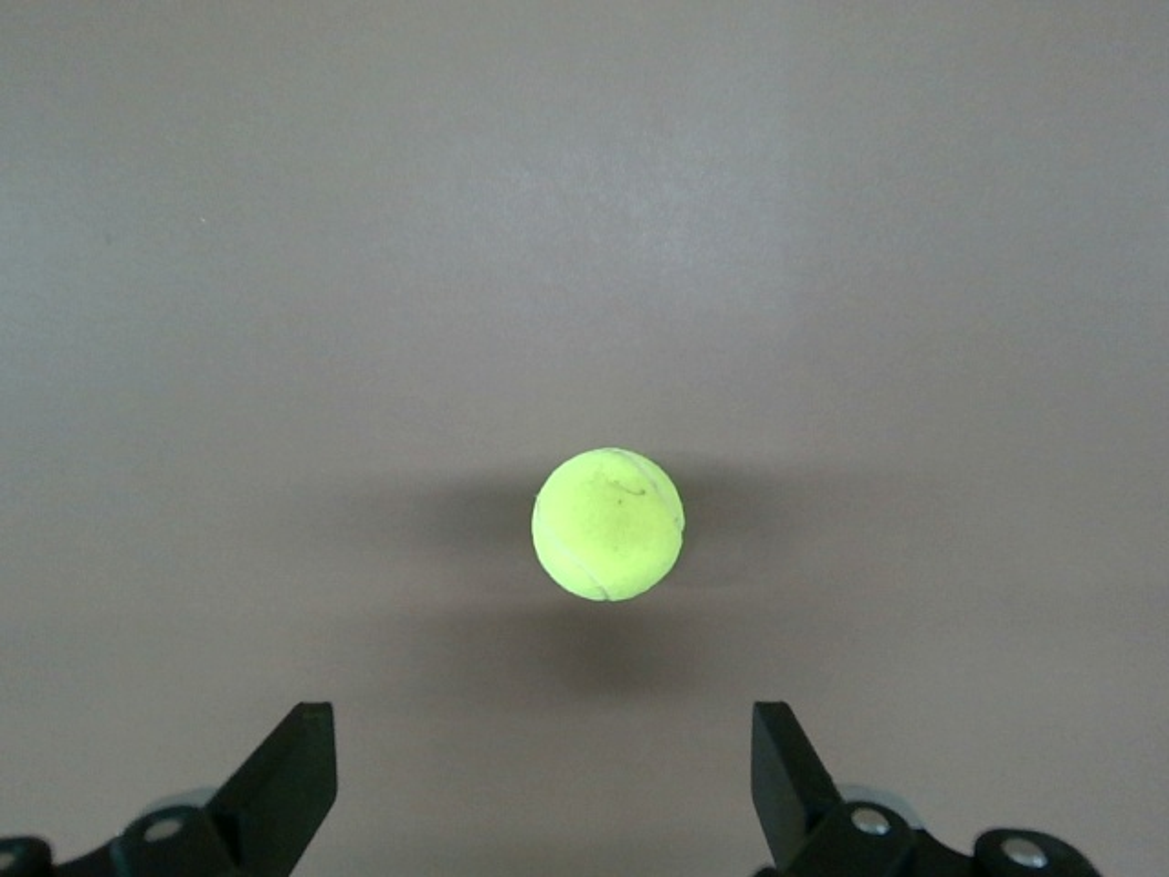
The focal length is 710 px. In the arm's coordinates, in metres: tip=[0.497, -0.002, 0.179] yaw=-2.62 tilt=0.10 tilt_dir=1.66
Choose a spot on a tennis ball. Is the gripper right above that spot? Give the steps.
Tennis ball: pixel (607, 516)
Spot straight below the gripper: (578, 538)
Offset right in the image: about 0.011 m
Offset up in the image: about 0.010 m
Image right, in the arm's axes = (cos(yaw), sin(yaw)) = (cos(-2.62), sin(-2.62)) = (-0.867, -0.498)
Image up, in the arm's axes = (-sin(yaw), cos(yaw)) = (0.498, -0.867)
Move = offset right * image right + offset up * image up = 0.011 * (-0.867, -0.498) + 0.010 * (0.498, -0.867) = (-0.005, -0.014) m
Goal = tip + move = (0.497, -0.002) + (-0.005, -0.014) = (0.492, -0.016) m
Length of the move = sqrt((-0.005)^2 + (-0.014)^2) = 0.015 m
Lined up (within 0.02 m)? 0.015 < 0.02, so yes
